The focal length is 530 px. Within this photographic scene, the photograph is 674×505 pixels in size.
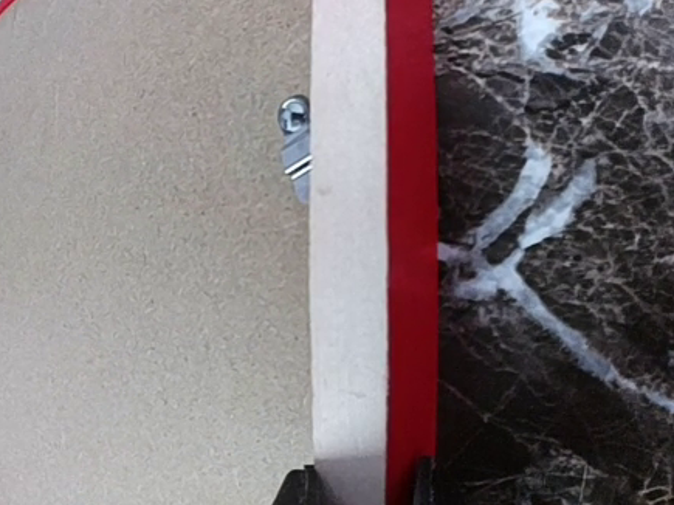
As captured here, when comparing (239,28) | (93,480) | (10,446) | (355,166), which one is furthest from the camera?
(10,446)

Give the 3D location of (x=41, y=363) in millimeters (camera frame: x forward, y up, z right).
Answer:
(179, -43, -113)

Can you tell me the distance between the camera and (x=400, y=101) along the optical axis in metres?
0.09

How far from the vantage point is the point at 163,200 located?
0.13 metres

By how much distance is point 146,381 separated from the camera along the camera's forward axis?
0.14 meters

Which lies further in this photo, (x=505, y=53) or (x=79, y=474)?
(x=79, y=474)

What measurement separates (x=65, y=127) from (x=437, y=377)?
0.15 meters

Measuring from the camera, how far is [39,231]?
0.580 feet

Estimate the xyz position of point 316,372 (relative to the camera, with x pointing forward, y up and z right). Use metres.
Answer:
(0.092, -0.021, -0.004)

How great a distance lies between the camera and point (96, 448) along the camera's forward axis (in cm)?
15.7

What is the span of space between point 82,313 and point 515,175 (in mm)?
137

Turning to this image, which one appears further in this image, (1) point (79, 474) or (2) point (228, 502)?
(1) point (79, 474)

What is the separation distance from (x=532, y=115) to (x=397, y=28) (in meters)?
0.03

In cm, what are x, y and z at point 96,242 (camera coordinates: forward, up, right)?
(15.2, 0.2, -7.4)

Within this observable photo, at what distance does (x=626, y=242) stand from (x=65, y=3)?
8.06 inches

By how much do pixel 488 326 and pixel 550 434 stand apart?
0.02 m

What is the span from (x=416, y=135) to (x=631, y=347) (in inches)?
2.08

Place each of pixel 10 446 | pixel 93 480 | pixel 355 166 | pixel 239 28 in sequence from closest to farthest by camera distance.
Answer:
pixel 355 166
pixel 239 28
pixel 93 480
pixel 10 446

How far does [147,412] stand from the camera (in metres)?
0.14

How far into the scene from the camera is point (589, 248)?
84 millimetres

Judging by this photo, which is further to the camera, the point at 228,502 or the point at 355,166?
the point at 228,502

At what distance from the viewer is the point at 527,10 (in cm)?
8.8

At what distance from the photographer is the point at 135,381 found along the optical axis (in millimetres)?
142
